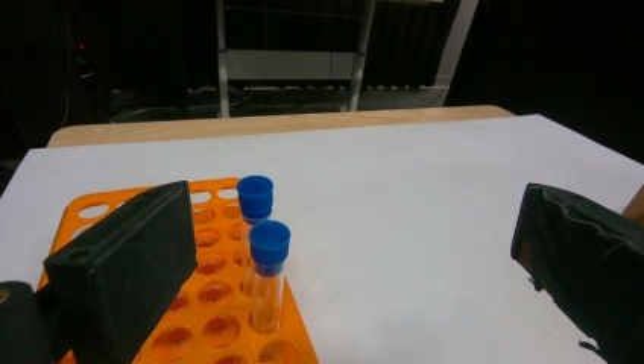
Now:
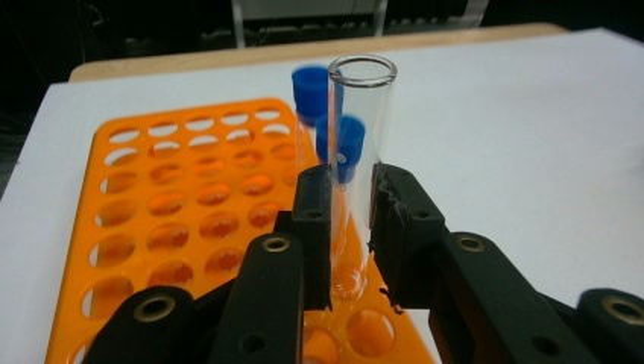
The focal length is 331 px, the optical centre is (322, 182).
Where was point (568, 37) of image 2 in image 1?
[511, 120]
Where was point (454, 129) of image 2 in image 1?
[404, 205]
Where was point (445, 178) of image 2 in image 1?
[391, 252]
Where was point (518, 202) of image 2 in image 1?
[454, 277]
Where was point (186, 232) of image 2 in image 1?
hidden
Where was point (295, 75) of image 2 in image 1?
[241, 182]
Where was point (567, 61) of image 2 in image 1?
[508, 142]
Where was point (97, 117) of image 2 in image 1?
[71, 183]
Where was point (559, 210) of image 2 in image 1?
[490, 285]
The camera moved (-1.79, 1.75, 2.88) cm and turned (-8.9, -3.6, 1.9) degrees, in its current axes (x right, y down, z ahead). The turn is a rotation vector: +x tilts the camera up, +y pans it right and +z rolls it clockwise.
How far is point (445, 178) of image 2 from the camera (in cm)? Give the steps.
Match in image 1: (391, 252)
Lens distortion: small
Without the rotation = (391, 252) rotated by (8.9, 3.6, -1.9) degrees = (413, 198)
Disparity in x = 413 - 445 = -32 px
Pixels from centre = 413 - 322 = 91 px
Depth = (focal length × move right - pixels from centre × move ahead) / disparity = (331 × (-1.79) - 91 × 2.88) / (-32) = (-592.49 - 262.08) / (-32) = -854.57 / (-32) = 26.7 cm
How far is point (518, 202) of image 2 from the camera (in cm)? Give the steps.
Match in image 1: (454, 277)
Lens distortion: small
Without the rotation = (454, 277) rotated by (8.9, 3.6, -1.9) degrees = (476, 220)
Disparity in x = 476 - 518 = -42 px
Pixels from centre = 476 - 322 = 154 px
Depth = (focal length × move right - pixels from centre × move ahead) / disparity = (331 × (-1.79) - 154 × 2.88) / (-42) = (-592.49 - 443.52) / (-42) = -1036.01 / (-42) = 24.7 cm
